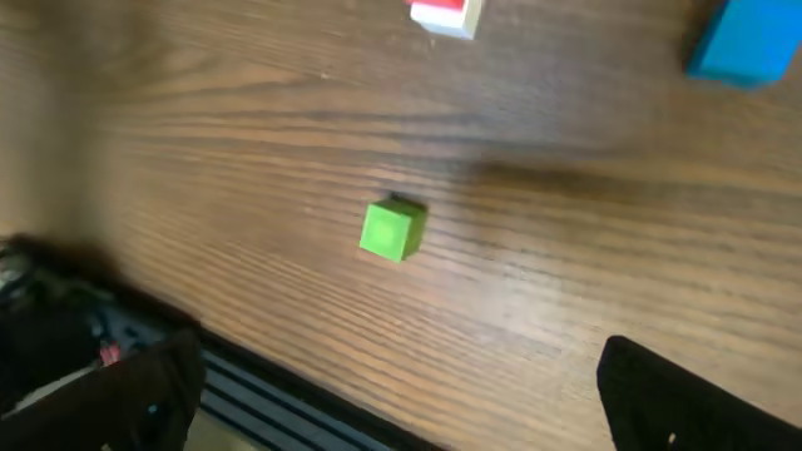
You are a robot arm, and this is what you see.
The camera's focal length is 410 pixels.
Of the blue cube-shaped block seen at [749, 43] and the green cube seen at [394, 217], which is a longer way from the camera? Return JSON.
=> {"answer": "green cube"}
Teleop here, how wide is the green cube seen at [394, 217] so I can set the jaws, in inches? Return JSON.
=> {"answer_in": 1.3}
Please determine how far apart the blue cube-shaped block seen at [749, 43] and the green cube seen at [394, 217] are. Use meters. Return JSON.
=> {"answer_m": 0.160}
